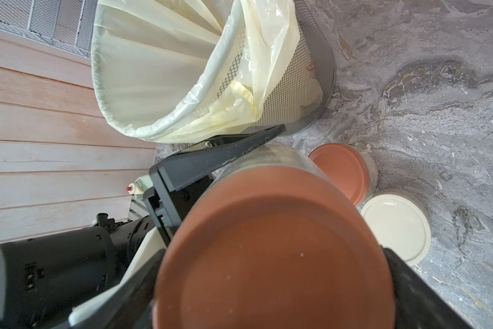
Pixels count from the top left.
Q1. For the bin @ x=312, y=95 and the terracotta lid @ x=273, y=256, which is farther from the gripper's fingertips?
A1. bin

Q2. To end up at the cream-lidded jar @ x=395, y=226, should the bin @ x=312, y=95 be nudged left or right?
A2. right

Q3. If the cream-lidded jar @ x=395, y=226 were slid to the bin @ x=312, y=95, which way would it move in the image, down or up?
A3. up

Q4. To get to the terracotta lid @ x=273, y=256, which way along the depth axis does the cream-lidded jar @ x=395, y=226 move, closer to the camera or farther from it?
A4. closer

